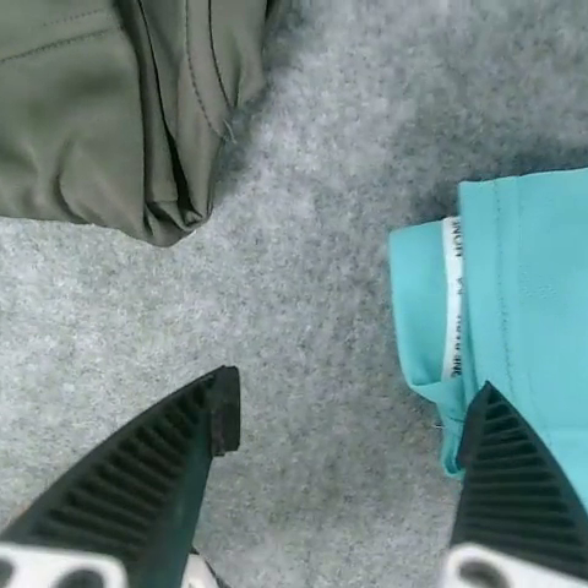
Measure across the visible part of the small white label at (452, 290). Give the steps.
Physical size ≈ 5.5 cm
Edges: (452, 217), (452, 376)
Size in pixels = 376 - 217 = 159 px
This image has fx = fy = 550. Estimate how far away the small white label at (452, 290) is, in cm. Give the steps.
Distance from the camera = focal length × physical size / size in pixels = 550 × 5.5 / 159 = 19.0 cm
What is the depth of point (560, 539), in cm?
8.0
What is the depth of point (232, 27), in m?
0.16
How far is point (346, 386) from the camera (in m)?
0.25
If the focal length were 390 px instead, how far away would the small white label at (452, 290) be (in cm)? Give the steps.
Distance from the camera = focal length × physical size / size in pixels = 390 × 5.5 / 159 = 13.5 cm
